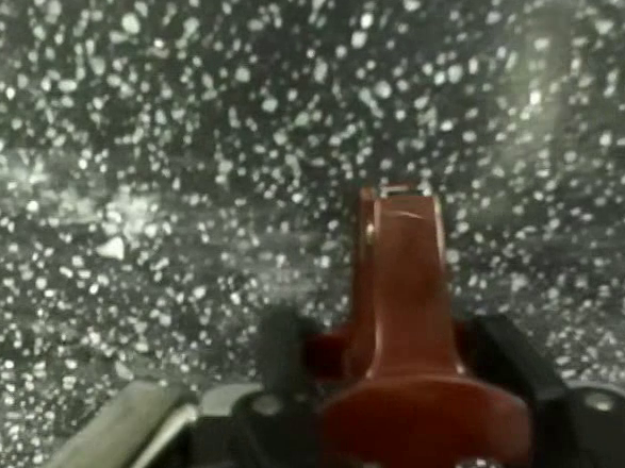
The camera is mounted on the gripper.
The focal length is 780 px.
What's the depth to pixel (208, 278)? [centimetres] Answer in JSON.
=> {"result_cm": 16.6}
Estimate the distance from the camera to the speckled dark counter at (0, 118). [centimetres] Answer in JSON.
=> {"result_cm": 14.8}
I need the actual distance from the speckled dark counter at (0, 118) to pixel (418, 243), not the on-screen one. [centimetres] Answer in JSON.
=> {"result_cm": 8.3}
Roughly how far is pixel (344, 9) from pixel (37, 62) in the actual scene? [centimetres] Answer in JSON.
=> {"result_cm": 5.7}
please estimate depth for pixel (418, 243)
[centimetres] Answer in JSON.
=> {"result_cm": 14.7}
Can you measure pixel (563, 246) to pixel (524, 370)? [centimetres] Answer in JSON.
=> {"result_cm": 3.9}
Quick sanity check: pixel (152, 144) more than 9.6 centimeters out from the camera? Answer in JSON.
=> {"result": true}
